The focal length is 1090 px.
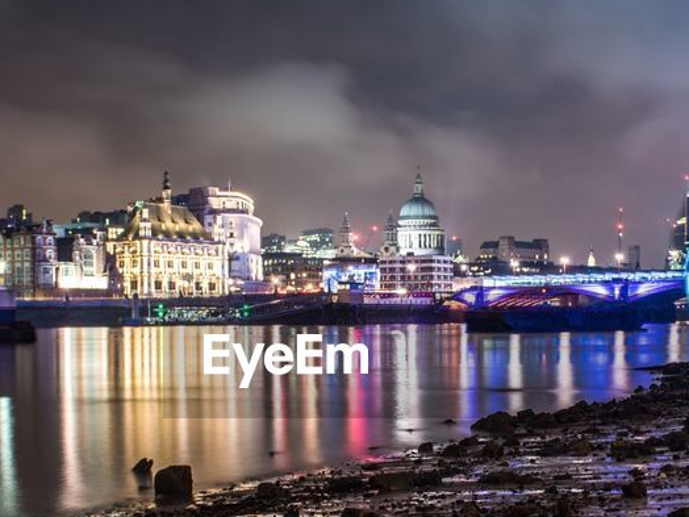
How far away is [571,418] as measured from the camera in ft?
68.8

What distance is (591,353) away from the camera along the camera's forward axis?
68.6 metres

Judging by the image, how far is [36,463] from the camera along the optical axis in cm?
2036

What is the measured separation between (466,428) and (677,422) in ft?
21.1

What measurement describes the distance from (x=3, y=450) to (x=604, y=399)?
17.6 metres

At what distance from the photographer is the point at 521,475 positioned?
1258 centimetres

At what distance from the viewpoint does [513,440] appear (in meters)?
17.3

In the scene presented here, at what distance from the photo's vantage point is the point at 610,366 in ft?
172

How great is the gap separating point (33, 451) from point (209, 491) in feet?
27.9

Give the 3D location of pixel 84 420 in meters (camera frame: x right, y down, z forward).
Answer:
(-7.05, 4.44, 29.85)

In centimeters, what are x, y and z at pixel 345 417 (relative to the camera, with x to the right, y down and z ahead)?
(3, 399, 2695)

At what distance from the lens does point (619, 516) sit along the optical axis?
9.04 m

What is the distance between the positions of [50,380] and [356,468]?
1483 inches

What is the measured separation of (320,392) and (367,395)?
180 centimetres

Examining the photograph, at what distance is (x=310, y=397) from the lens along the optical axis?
33231mm

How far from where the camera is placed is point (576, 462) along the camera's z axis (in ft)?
44.2

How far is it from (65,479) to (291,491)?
6.17 meters

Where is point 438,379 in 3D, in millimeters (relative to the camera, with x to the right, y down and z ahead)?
(3899, 5012, 44413)
